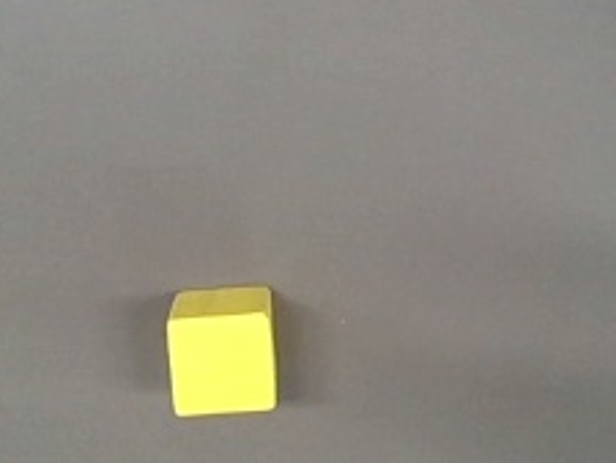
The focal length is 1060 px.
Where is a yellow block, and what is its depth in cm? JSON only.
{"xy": [223, 327], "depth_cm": 50.7}
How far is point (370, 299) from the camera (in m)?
0.550
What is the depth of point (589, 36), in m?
0.524
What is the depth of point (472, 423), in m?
0.558
